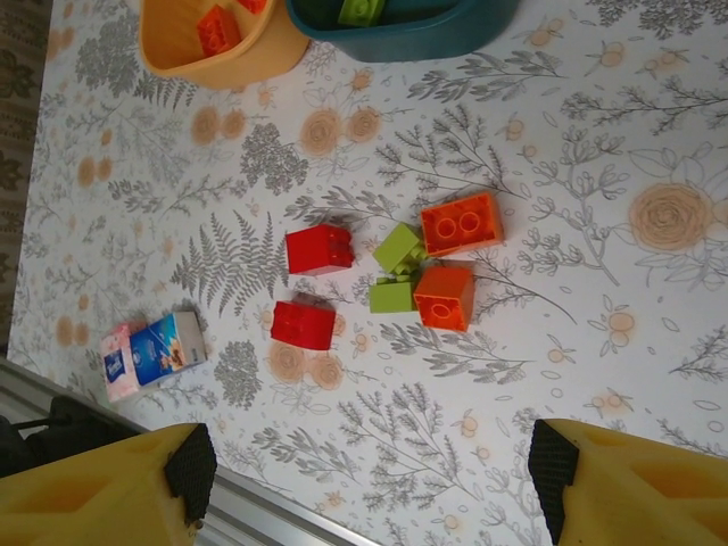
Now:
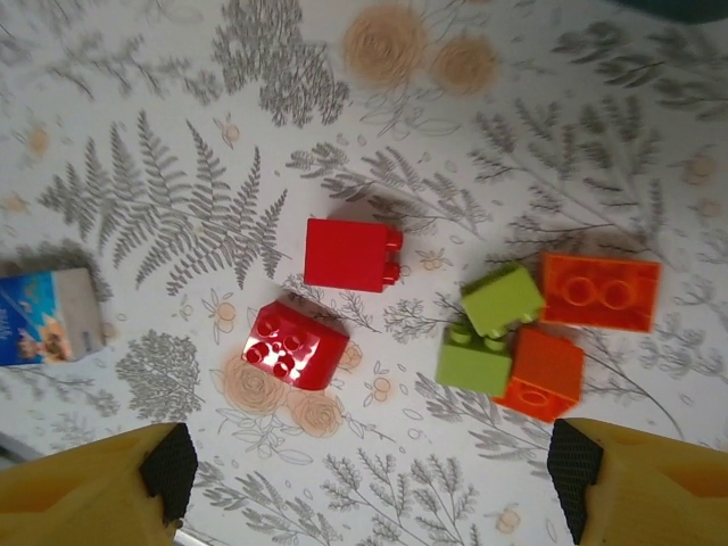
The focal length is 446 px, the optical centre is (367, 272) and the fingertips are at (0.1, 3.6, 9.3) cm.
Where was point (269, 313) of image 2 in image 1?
[280, 302]
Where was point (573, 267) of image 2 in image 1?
[437, 214]
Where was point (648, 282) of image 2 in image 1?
[485, 207]
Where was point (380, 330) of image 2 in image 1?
[352, 301]
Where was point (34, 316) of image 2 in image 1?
[166, 341]
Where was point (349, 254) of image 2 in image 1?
[309, 248]
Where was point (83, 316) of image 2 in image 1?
[192, 339]
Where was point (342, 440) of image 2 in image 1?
[345, 388]
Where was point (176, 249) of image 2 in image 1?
[236, 286]
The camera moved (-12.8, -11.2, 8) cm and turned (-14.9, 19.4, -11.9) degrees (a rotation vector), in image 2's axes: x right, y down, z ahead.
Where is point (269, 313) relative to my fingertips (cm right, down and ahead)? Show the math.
Same point in image 1: (280, 302)
Lens distortion: small
With the camera's turn undone = (280, 302) rotated by (14.9, -19.4, 11.9) degrees = (109, 141)
Shift in y = 141 - 313 = -172 px
Pixels from centre = 141 - 272 = -131 px
Depth = (focal length · move down - pixels from centre · move ahead) / shift = (446 · (-11.2) - (-131) · 8) / (-172) = (-4995.2 - (-1048)) / (-172) = -3947.2 / (-172) = 22.9 cm
Right of the camera = (x - centre x) · depth / focal length = (269 - 367) · 22.9 / 446 = -5.0 cm
Down from the camera = (y - centre y) · depth / focal length = (313 - 272) · 22.9 / 446 = 2.1 cm
From the fingertips = (right, down, depth) - fingertips = (-5.0, 2.1, 22.9) - (0.1, 3.6, 9.3) = (-5.1, -1.5, 13.6) cm
Would the fingertips close on that exact spot? no
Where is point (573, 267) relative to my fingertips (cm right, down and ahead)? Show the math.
Same point in image 1: (437, 214)
Lens distortion: small
With the camera's turn undone = (437, 214) rotated by (14.9, -19.4, 11.9) degrees = (308, 90)
Shift in x = 308 - 573 = -265 px
Pixels from centre = 308 - 367 = -59 px
Depth = (focal length · move right - pixels from centre · move ahead) / shift = (446 · (-12.8) - (-59) · 8) / (-265) = (-5708.8 - (-472)) / (-265) = -5236.8 / (-265) = 19.8 cm
Right of the camera = (x - centre x) · depth / focal length = (573 - 367) · 19.8 / 446 = 9.1 cm
Down from the camera = (y - centre y) · depth / focal length = (267 - 272) · 19.8 / 446 = -0.2 cm
From the fingertips = (right, down, depth) - fingertips = (9.1, -0.2, 19.8) - (0.1, 3.6, 9.3) = (9.0, -3.8, 10.5) cm
Would the fingertips close on that exact spot? no
